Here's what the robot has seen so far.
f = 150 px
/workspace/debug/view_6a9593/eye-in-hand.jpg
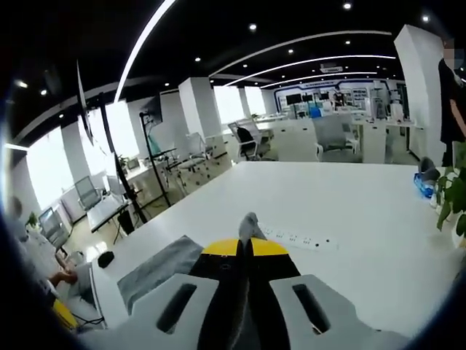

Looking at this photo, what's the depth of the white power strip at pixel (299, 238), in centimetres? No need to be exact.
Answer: I'd estimate 39 cm.
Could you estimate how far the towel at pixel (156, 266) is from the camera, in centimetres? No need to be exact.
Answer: Estimated at 36 cm.
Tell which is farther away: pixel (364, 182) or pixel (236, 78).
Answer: Pixel (236, 78), I'd say.
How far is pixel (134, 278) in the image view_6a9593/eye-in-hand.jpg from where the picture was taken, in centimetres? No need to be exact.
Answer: Pixel (134, 278) in the image view_6a9593/eye-in-hand.jpg sits about 30 cm away.
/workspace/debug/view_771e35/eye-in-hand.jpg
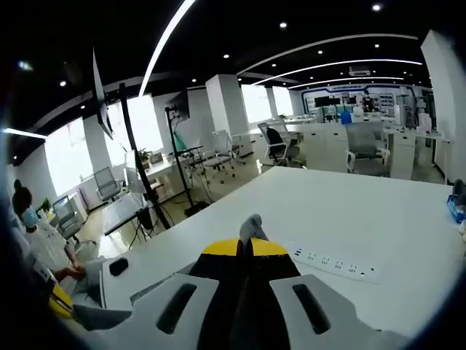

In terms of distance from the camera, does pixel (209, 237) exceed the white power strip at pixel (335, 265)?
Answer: yes
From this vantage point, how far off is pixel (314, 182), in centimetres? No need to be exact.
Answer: That's 73 cm.
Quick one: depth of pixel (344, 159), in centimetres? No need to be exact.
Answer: Roughly 196 cm.
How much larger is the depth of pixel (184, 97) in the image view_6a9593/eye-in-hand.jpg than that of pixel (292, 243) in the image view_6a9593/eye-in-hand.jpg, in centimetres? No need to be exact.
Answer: By about 375 cm.
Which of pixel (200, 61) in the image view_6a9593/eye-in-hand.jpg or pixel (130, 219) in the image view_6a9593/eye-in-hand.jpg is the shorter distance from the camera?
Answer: Pixel (130, 219) in the image view_6a9593/eye-in-hand.jpg is in front.
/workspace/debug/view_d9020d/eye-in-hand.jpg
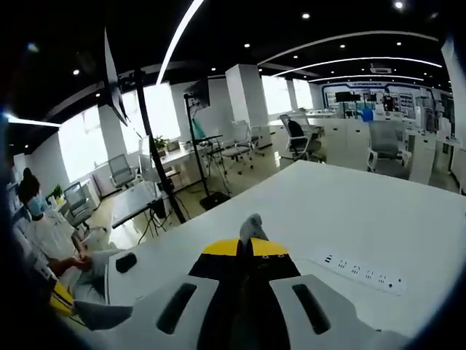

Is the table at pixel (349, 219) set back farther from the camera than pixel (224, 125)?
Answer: no
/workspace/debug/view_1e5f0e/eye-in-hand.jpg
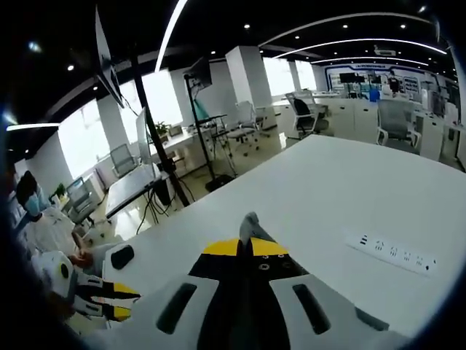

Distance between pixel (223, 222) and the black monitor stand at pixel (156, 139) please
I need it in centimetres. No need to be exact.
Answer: Just about 47 cm.
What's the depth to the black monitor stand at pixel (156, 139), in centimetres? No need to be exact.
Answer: 60 cm, roughly.
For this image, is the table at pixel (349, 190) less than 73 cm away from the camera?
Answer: yes
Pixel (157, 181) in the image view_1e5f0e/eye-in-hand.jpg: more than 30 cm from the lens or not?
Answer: yes
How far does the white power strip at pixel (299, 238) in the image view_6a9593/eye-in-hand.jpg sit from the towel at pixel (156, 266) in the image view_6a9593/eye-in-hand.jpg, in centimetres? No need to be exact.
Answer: roughly 44 cm
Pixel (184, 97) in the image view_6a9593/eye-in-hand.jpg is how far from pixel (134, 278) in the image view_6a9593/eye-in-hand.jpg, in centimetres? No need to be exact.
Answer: Estimated: 482 cm.
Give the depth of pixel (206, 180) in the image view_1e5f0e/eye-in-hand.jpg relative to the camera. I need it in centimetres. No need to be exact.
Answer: Close to 233 cm.
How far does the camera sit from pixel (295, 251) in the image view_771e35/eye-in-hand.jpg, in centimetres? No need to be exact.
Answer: I'd say 38 cm.
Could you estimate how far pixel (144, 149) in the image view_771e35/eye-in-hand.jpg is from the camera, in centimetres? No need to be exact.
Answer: Around 265 cm.
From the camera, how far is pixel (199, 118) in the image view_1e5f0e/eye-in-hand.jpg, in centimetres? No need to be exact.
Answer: 163 cm.
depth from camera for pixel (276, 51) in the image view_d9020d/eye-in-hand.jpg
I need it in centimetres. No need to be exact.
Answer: Depth: 317 cm.
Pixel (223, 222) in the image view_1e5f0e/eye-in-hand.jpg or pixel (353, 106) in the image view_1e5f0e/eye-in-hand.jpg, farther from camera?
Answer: Pixel (353, 106) in the image view_1e5f0e/eye-in-hand.jpg lies farther out.
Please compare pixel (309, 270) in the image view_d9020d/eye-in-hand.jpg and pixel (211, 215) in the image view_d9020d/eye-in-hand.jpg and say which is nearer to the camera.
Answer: Pixel (309, 270) in the image view_d9020d/eye-in-hand.jpg, by the look of it.
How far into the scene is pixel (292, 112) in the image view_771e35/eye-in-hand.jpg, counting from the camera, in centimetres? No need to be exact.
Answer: Roughly 538 cm from the viewpoint.
